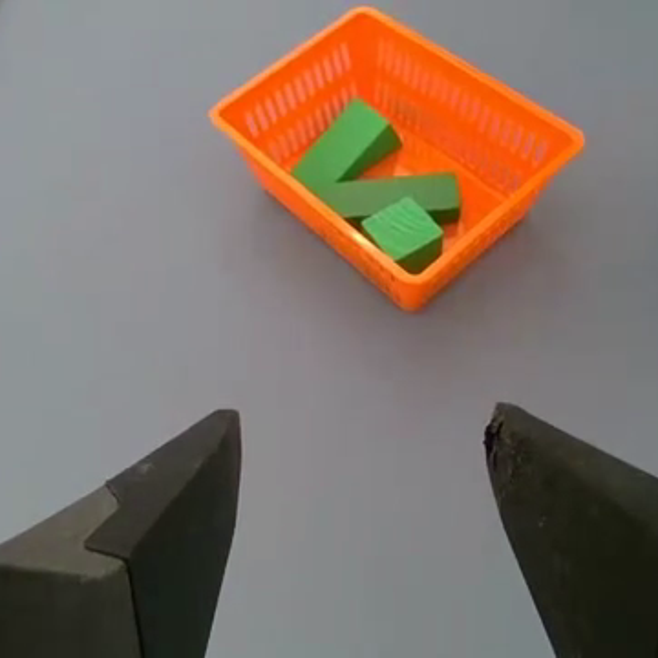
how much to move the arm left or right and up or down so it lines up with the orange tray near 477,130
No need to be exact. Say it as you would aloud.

Right: seventy-seven millimetres, up: fifty millimetres

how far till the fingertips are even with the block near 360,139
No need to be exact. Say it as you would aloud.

Two hundred fifty-two millimetres

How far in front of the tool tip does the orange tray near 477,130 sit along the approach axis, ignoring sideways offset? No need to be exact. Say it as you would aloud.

Two hundred thirty-one millimetres

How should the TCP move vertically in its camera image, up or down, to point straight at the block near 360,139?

Up

